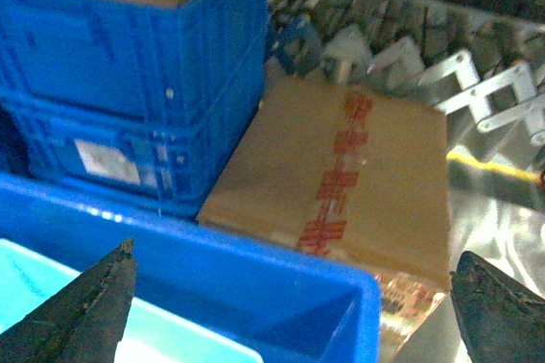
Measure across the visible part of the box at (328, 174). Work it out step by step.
Real size ≈ 41.9 cm
Endpoints: (252, 122), (448, 255)
Size in pixels = √((448 - 252)² + (255 - 122)²) = 237 px
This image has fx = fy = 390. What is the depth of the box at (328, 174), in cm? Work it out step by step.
Distance from the camera = focal length × real size / size in pixels = 390 × 41.9 / 237 = 68.9 cm
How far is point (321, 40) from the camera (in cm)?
90.7
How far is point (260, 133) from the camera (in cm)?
74.7
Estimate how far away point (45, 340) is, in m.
0.066
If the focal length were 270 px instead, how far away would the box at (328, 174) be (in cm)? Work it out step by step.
Distance from the camera = focal length × real size / size in pixels = 270 × 41.9 / 237 = 47.7 cm
